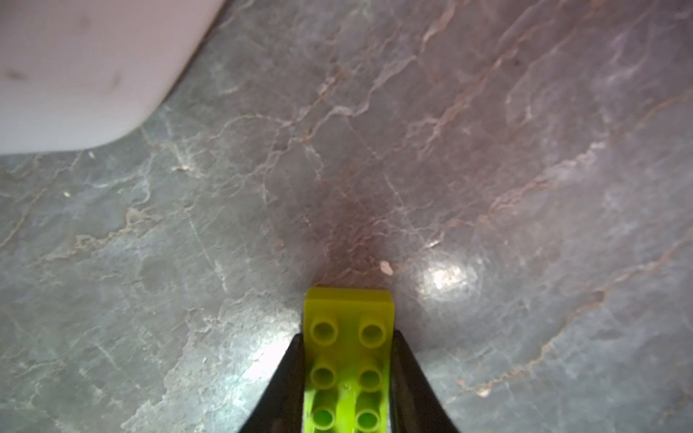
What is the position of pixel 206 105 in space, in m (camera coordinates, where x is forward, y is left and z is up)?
(0.082, 0.046, 0.033)

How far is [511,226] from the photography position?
0.086 m

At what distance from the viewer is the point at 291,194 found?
3.40 inches

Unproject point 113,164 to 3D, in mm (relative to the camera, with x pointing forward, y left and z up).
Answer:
(86, 81, 15)

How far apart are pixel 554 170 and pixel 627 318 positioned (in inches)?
2.44

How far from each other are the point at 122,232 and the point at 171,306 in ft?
0.104

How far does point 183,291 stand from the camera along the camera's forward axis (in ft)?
0.308

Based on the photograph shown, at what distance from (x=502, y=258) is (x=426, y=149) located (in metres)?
0.047

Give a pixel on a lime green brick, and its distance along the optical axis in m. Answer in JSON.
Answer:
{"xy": [348, 311], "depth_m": 0.084}

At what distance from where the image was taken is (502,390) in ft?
0.321

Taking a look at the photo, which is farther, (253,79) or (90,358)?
(90,358)

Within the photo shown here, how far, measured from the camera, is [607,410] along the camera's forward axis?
0.098 meters

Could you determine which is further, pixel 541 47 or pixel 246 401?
pixel 246 401

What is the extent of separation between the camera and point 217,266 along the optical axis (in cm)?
9.2

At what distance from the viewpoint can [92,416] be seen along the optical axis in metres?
0.106

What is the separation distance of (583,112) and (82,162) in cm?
17.3

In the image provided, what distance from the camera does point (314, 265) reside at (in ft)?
0.297
